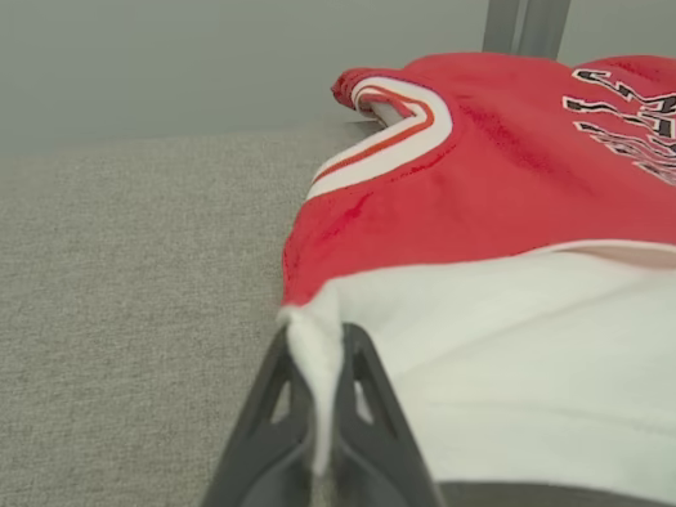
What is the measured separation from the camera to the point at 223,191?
11.80 inches

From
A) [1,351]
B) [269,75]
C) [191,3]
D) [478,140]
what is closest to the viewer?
[1,351]

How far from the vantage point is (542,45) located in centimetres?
66.4

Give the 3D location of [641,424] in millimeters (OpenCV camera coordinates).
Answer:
(63, 35, 131)

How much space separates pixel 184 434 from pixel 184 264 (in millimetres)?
84

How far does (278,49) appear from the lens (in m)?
0.63

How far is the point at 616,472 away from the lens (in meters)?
0.12

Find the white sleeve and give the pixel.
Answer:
(571, 382)

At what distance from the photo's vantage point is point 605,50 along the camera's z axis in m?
0.67

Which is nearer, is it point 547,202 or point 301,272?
point 301,272

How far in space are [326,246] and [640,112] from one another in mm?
199

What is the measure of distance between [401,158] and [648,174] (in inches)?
3.79

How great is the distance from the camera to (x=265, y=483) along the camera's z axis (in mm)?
72

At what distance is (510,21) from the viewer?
649mm

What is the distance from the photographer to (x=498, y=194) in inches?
9.53

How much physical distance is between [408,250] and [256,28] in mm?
459

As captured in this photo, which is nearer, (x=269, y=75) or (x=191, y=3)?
(x=191, y=3)

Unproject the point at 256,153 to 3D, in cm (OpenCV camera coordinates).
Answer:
(-4.2, -5.1, 32.9)
